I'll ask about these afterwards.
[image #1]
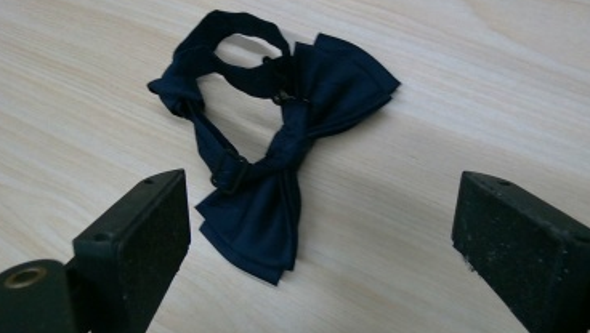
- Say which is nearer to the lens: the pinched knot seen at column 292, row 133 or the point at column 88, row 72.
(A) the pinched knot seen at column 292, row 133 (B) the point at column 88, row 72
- (A)
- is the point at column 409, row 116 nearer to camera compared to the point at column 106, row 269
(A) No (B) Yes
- (A)
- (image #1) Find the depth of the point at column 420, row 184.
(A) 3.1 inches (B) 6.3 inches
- (B)
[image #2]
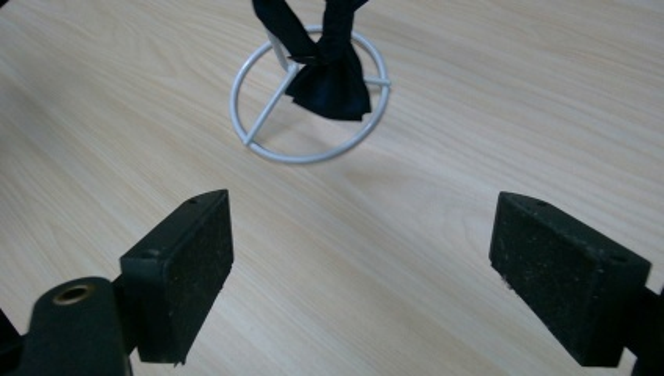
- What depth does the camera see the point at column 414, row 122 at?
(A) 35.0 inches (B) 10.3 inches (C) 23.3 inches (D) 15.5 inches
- (B)
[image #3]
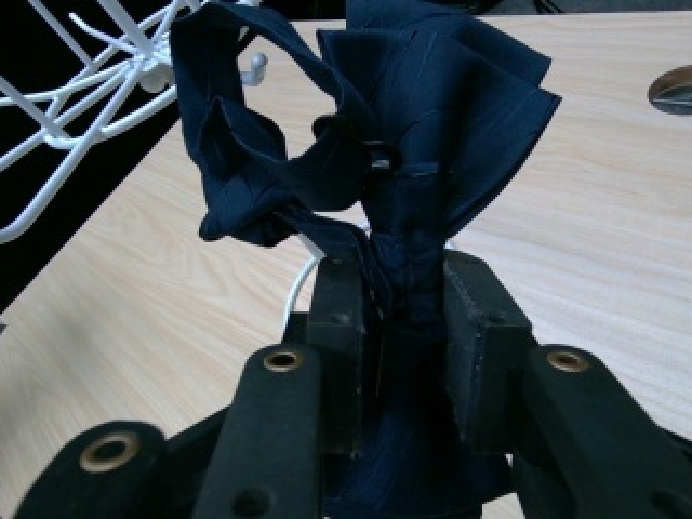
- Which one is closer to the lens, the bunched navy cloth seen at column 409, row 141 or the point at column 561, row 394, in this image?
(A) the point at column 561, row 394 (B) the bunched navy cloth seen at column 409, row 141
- (A)
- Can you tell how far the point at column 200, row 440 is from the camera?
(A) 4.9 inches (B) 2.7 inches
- (B)
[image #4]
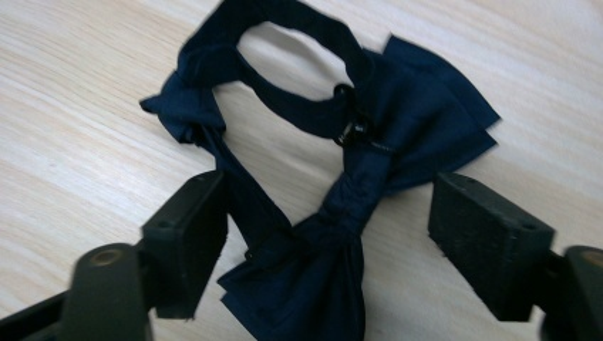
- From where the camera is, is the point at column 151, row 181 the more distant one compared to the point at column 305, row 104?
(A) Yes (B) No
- (A)
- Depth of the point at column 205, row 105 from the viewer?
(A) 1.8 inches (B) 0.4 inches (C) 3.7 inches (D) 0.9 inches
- (C)
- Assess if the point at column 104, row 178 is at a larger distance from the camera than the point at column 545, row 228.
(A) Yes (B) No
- (A)
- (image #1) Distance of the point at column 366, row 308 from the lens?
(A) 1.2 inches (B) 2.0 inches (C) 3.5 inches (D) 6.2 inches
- (D)
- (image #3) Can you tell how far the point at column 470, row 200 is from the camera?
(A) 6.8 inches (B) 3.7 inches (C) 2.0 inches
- (B)
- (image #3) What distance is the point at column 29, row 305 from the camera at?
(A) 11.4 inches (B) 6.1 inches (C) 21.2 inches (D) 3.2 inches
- (C)
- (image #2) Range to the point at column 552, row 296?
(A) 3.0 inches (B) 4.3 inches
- (A)
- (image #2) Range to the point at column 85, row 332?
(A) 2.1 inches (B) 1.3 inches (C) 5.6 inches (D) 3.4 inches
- (A)
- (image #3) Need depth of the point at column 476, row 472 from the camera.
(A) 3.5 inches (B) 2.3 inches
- (A)
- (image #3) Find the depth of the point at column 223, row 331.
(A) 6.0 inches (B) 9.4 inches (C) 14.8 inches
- (C)
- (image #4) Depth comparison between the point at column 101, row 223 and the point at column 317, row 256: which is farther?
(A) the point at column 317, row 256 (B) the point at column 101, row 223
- (B)
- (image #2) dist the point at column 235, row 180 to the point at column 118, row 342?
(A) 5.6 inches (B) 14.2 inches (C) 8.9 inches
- (C)
